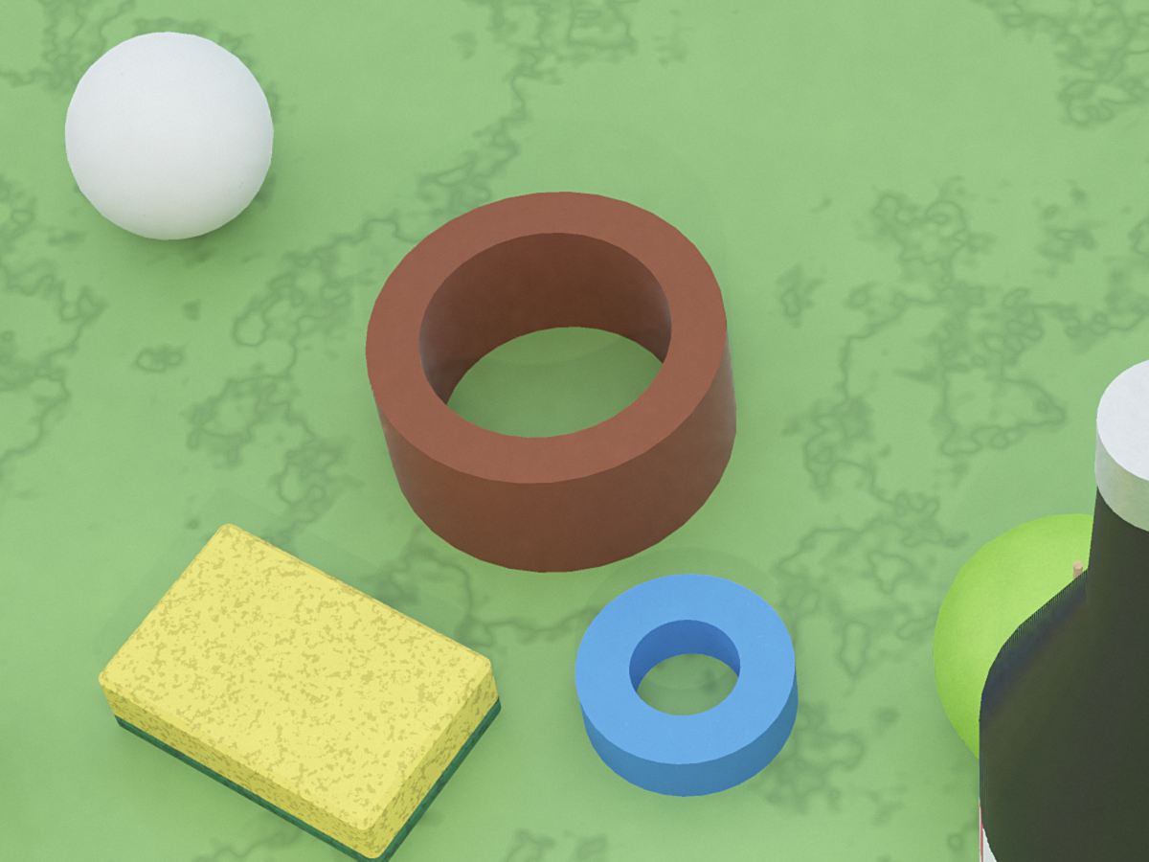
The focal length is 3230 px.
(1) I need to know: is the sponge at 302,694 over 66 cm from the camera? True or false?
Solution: true
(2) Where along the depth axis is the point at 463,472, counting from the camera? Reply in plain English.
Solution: Seen from the camera, the point at 463,472 lies at a depth of 93.5 cm.
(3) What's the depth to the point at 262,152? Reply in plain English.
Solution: The distance between the lens and the point at 262,152 is 103.1 cm.
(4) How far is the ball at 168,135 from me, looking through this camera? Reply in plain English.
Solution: The range from the camera to the ball at 168,135 is 100.8 cm.
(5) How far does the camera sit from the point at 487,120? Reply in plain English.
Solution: From the viewpoint of this photo, the point at 487,120 is 107.5 cm away.
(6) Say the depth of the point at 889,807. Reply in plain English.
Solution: The distance from the camera to the point at 889,807 is 91.1 cm.
